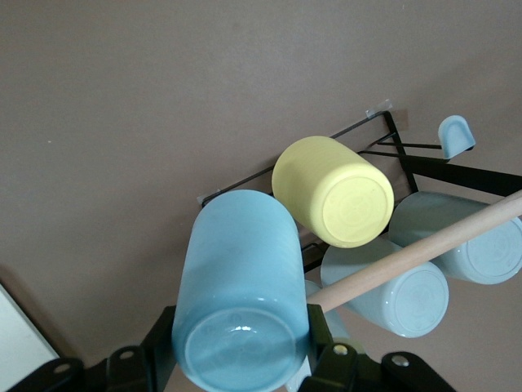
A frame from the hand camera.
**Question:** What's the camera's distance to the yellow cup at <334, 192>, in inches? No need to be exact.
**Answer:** Roughly 8 inches

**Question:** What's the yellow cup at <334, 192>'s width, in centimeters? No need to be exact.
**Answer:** Roughly 6 centimeters

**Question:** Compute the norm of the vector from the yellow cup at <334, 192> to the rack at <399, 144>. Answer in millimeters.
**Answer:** Roughly 200 millimeters

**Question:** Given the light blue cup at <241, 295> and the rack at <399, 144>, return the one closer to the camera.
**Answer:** The light blue cup

